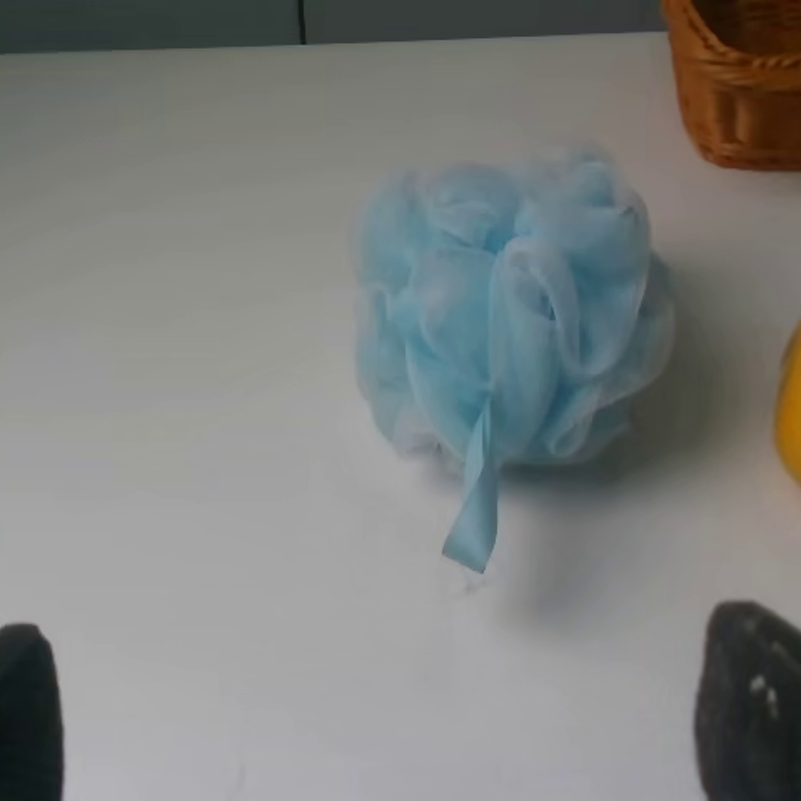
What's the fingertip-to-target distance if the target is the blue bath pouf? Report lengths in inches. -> 10.7 inches
